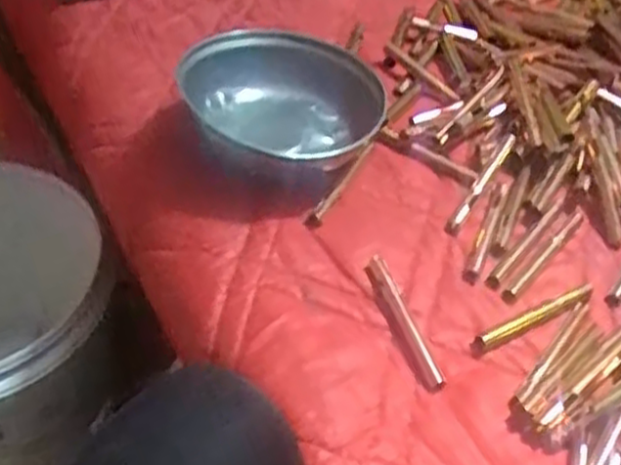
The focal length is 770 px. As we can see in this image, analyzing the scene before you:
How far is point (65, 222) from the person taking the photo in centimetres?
90.0

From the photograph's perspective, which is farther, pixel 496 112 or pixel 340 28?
pixel 340 28

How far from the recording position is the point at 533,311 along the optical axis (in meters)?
0.47

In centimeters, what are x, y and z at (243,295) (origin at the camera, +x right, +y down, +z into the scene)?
(-3.9, 3.7, 45.5)

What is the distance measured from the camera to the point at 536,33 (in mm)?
655

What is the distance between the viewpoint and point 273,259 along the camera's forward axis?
47.4 cm

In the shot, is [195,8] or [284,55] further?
[195,8]

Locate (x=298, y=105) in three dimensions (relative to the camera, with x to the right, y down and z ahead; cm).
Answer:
(-0.9, -9.2, 55.7)

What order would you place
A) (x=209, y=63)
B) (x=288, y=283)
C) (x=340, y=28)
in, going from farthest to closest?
(x=340, y=28)
(x=209, y=63)
(x=288, y=283)

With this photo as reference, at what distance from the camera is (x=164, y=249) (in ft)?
1.60

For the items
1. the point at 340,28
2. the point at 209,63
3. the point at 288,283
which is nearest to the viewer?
the point at 288,283

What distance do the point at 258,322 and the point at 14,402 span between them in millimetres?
320

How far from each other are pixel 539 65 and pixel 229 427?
0.41 metres

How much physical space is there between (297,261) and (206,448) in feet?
0.51

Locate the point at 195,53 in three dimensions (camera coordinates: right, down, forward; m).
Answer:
(-0.079, -0.123, 0.526)

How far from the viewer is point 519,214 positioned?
20.36 inches

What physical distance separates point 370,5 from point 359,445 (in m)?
0.41

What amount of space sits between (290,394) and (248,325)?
0.05m

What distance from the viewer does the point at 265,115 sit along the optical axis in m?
0.55

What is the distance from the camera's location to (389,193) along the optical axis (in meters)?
0.52

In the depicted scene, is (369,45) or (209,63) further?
(369,45)

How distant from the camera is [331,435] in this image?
0.39 m

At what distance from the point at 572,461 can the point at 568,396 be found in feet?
0.11
